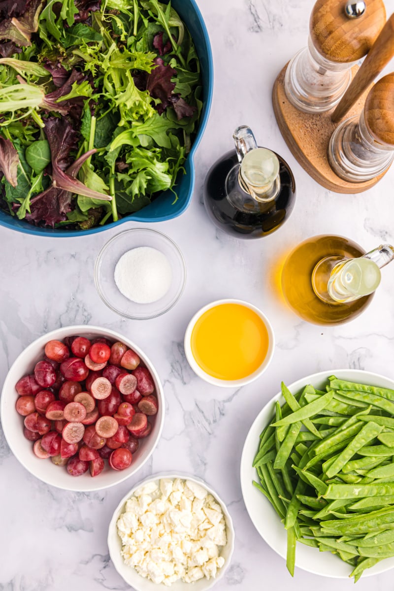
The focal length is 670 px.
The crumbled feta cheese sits five hundred ninety-three millimetres from the camera.
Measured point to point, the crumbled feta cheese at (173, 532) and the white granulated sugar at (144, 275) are two hundred thirty millimetres apart.
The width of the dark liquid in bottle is seventy-four millimetres.
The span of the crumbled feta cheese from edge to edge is ninety-five millimetres.
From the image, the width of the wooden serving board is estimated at ninety-two millimetres.
